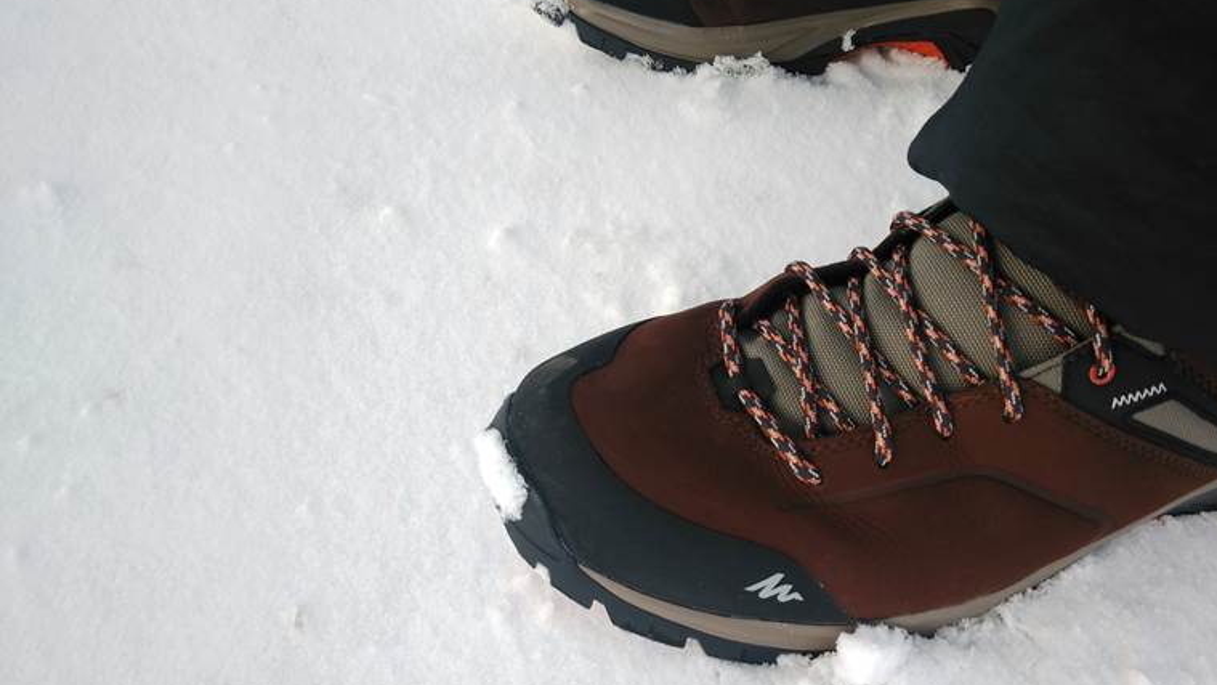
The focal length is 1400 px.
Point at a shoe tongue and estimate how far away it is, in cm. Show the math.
Position in the image: (890, 332)
Opposite edges: (759, 364), (1057, 287)
Apparent size = √((1057 − 759)² + (364 − 287)²) = 308 px
Physical size ≈ 9.8 cm
Depth = focal length × physical size ÷ apparent size = 1400 × 9.8 ÷ 308 = 44.5 cm
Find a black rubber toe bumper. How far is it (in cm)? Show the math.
Position in the image: (630, 525)
Opposite edges: (499, 413), (778, 650)
Apparent size = √((778 − 499)² + (650 − 413)²) = 366 px
Physical size ≈ 11.8 cm
Depth = focal length × physical size ÷ apparent size = 1400 × 11.8 ÷ 366 = 45.1 cm
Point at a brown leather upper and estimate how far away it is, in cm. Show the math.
Position in the image: (861, 502)
Opposite edges: (582, 425), (1212, 478)
Apparent size = √((1212 − 582)² + (478 − 425)²) = 632 px
Physical size ≈ 20.2 cm
Depth = focal length × physical size ÷ apparent size = 1400 × 20.2 ÷ 632 = 44.7 cm
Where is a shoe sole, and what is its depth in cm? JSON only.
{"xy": [929, 623], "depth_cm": 47.7}
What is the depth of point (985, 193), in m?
0.403
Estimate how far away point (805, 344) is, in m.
0.452
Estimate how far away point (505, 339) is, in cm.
56.8
